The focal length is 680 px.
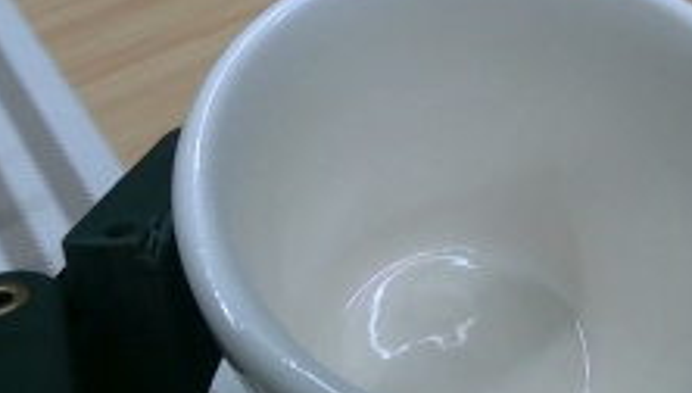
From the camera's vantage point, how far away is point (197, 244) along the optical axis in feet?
0.235

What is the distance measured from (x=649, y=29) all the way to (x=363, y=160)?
4.8cm

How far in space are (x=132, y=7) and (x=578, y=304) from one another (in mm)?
282

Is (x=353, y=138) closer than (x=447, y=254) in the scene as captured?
Yes

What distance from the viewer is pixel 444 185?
4.69 inches

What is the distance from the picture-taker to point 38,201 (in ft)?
0.866

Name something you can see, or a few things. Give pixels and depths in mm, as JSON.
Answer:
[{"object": "small white ceramic cup", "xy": [503, 232], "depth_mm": 123}]

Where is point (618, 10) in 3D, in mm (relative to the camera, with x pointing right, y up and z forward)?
(39, 27, 93)

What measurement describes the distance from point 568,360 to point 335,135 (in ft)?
0.178

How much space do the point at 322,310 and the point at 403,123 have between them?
0.112ft

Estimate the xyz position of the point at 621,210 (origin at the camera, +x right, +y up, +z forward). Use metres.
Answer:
(0.044, -0.002, 0.103)

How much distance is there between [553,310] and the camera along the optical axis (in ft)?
0.387

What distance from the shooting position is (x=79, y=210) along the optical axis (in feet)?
0.854

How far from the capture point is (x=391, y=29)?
10.1 centimetres

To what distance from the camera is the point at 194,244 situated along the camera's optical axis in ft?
0.236

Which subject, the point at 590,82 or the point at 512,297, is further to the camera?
the point at 512,297

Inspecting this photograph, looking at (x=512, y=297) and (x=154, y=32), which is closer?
(x=512, y=297)

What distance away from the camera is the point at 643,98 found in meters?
0.096
